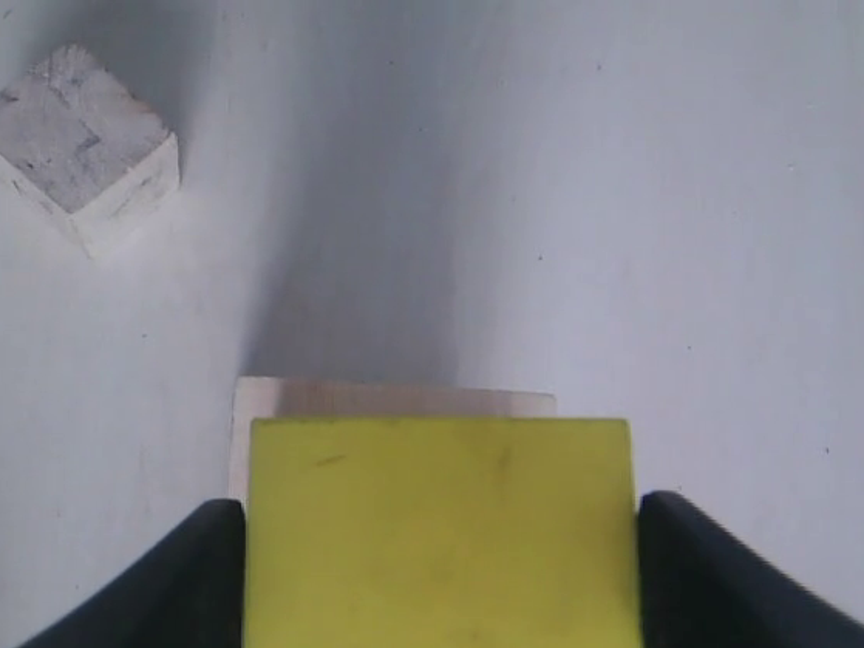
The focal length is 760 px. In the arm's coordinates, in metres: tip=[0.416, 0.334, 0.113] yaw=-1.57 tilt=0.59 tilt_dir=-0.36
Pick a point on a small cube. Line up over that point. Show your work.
Small cube: at (65, 135)
Spot straight below the gripper: (443, 555)
Gap right in the image ≈ -0.084 m
Gap up in the image ≈ 0.108 m
Image right, in the arm's axes = (cos(yaw), sin(yaw)) = (cos(-1.57), sin(-1.57)) = (0.001, -1.000)
Image up, in the arm's axes = (-sin(yaw), cos(yaw)) = (1.000, 0.001)
Move = gap right * image right + gap up * image up = -0.084 * (0.001, -1.000) + 0.108 * (1.000, 0.001) = (0.108, 0.084) m
Target = tip + move = (0.416, 0.334) + (0.108, 0.084) = (0.524, 0.418) m
Distance to move = sqrt(0.108^2 + 0.084^2) = 0.137 m
Already lined up (within 0.02 m)? 0.137 >= 0.02, so no
